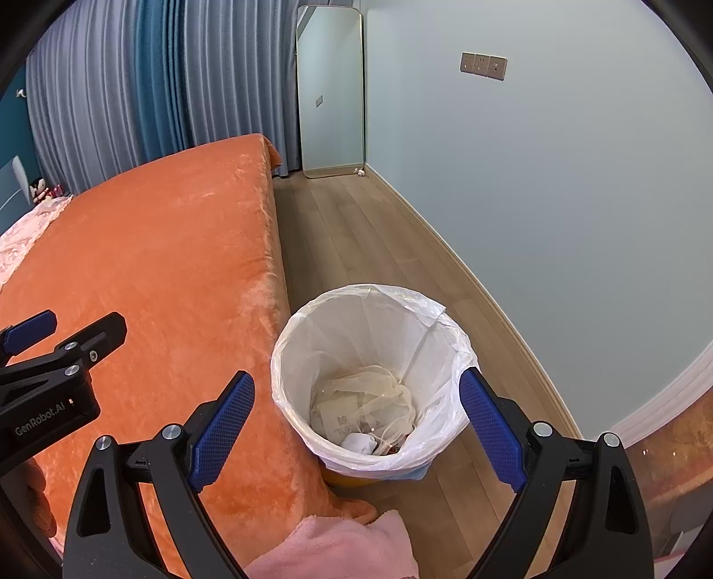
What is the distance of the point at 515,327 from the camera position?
3.063 feet

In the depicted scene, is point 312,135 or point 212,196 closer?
point 212,196

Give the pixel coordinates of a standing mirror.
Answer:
[332,89]

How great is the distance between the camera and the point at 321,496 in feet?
0.922

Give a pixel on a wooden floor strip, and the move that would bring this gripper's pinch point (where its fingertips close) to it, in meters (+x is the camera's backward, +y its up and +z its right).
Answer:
(366, 240), offset (-1.251, 0.333, 0.038)

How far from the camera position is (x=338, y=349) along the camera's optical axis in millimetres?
450

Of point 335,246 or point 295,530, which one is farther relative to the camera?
point 335,246

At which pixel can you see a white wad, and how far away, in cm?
[357, 443], 40.4 cm

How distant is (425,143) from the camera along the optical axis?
1206 millimetres

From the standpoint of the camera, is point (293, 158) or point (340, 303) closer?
point (340, 303)

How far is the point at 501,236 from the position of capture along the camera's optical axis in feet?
3.005

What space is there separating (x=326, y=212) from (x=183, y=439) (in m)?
1.608

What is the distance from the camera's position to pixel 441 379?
0.376 m

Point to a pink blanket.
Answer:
(339, 548)

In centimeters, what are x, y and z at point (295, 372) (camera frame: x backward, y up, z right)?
(-35.4, -9.8, -8.4)

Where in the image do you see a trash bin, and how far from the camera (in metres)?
[370, 339], 0.462 metres

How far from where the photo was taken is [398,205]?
162.1cm

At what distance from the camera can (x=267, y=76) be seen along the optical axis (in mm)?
1350

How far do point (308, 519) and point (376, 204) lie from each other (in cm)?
165.8

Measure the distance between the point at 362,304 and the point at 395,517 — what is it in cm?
35.9

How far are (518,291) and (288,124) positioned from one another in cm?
182.3

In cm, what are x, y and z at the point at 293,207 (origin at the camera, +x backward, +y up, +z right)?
(-160.8, 56.4, -39.9)
